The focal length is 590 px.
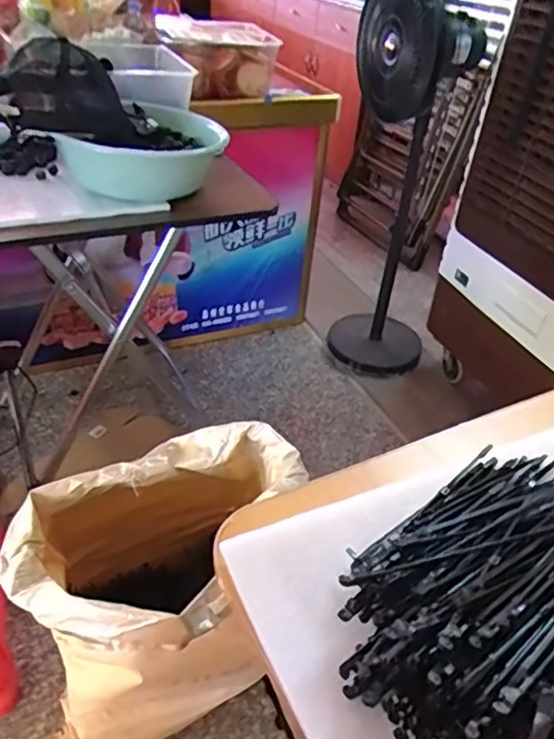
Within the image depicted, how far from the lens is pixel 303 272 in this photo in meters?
1.89

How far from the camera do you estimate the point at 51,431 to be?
5.066ft

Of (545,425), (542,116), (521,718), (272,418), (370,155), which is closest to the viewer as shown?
(521,718)

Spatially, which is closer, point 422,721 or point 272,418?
point 422,721

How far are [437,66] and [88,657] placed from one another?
1262 millimetres

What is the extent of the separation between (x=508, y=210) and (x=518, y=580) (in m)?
1.21

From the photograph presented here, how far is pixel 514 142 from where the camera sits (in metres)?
1.36

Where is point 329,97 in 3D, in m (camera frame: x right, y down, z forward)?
(0.134, -0.701, 1.555)

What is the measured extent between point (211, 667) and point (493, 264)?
3.819ft

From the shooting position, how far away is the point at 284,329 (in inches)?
77.31

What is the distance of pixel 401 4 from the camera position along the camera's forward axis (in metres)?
1.29

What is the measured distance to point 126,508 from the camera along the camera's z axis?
93.8cm

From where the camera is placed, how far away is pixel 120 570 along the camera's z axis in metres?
1.04

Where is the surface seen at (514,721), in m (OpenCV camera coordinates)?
(0.127, 0.189, 0.309)

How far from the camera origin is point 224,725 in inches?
39.52

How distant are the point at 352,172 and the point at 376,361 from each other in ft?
3.54

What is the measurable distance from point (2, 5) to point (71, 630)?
163.4 centimetres

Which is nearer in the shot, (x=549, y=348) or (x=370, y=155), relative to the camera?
(x=549, y=348)

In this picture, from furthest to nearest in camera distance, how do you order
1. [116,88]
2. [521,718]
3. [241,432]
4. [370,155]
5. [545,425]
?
[370,155], [116,88], [241,432], [545,425], [521,718]

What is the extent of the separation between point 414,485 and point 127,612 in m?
0.33

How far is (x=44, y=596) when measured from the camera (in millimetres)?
632

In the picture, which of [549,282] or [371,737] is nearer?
[371,737]

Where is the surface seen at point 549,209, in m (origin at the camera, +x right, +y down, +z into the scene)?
(0.601, -0.351, 1.322)
